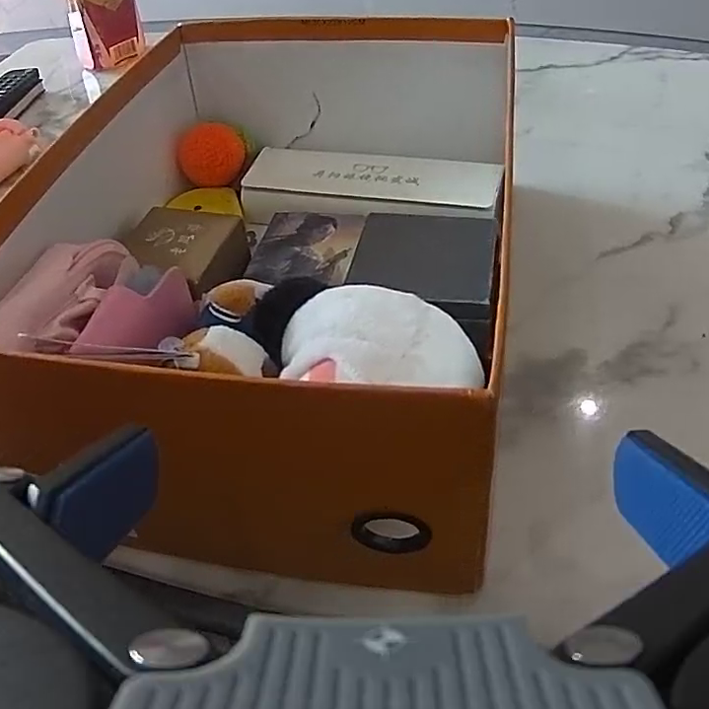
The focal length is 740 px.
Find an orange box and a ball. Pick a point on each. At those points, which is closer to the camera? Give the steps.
Orange box: pixel (272, 473), depth ≈ 22.5 cm
Ball: pixel (212, 153), depth ≈ 45.8 cm
Depths: 22.5 < 45.8
Closer: orange box
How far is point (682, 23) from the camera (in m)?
1.74
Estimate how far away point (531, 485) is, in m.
0.31
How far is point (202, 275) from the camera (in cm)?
36.0
